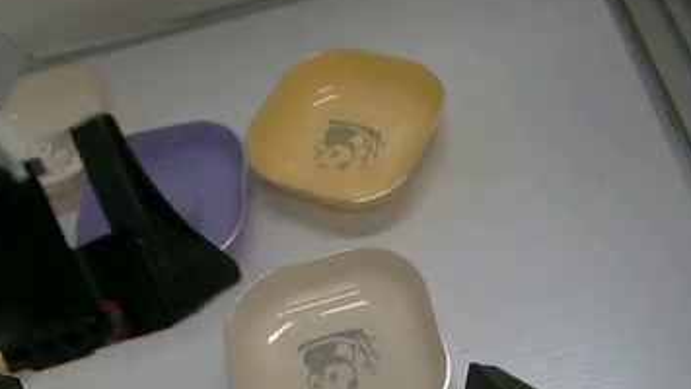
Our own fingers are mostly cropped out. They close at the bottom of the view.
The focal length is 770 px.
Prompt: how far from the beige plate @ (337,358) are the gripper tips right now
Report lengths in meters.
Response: About 0.399 m.

